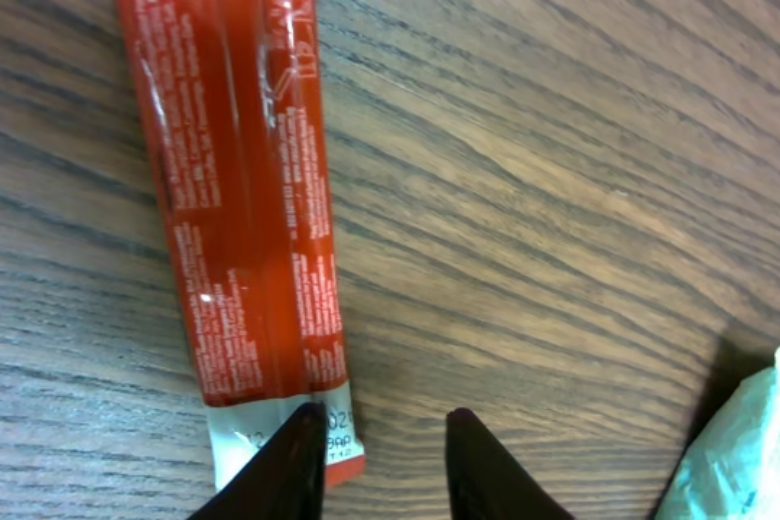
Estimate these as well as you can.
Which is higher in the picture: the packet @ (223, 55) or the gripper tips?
The packet @ (223, 55).
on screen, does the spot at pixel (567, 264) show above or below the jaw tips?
Above.
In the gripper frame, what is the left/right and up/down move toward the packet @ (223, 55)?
1.0 in left and 2.7 in up.
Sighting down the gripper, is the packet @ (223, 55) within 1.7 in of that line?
No.
